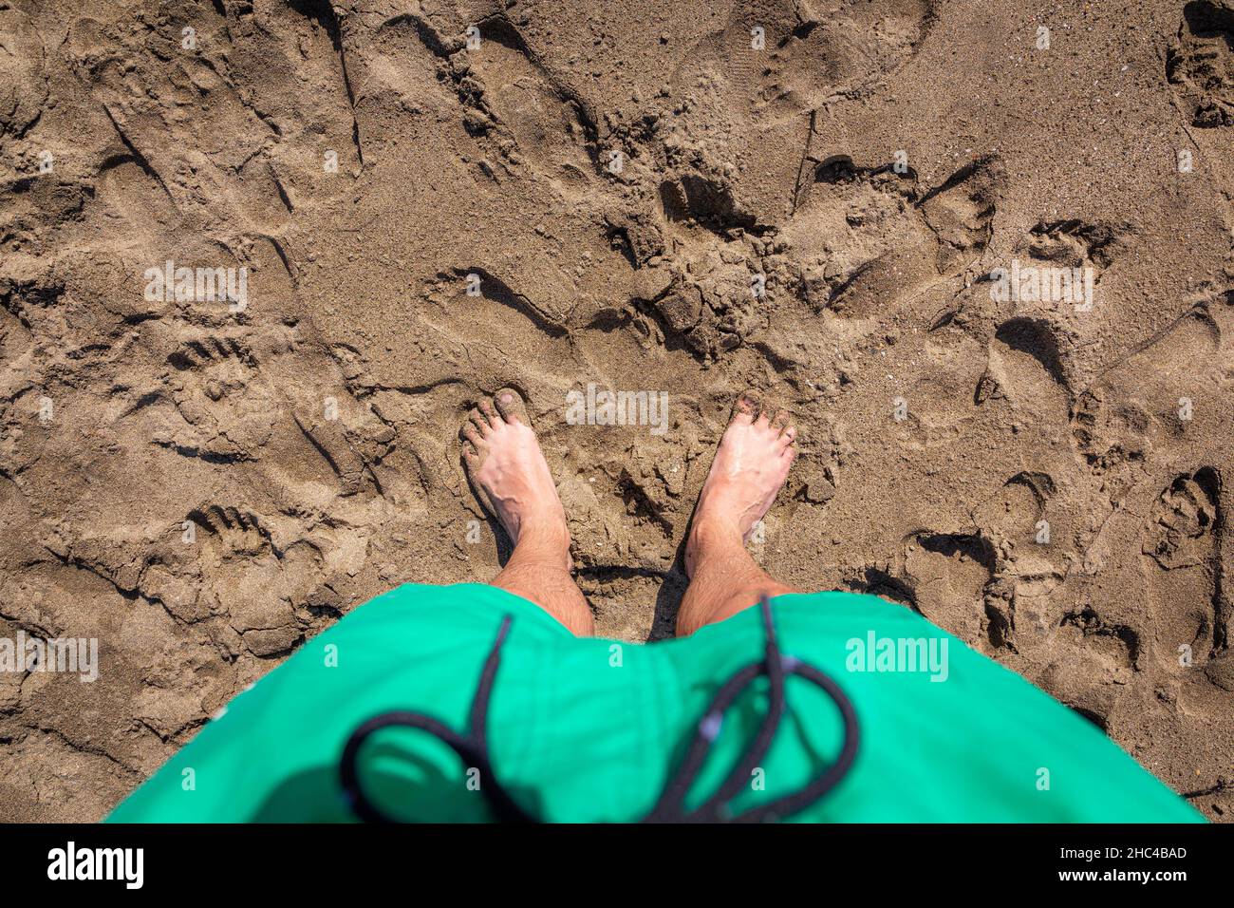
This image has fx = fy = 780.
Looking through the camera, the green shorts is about 30 cm away.
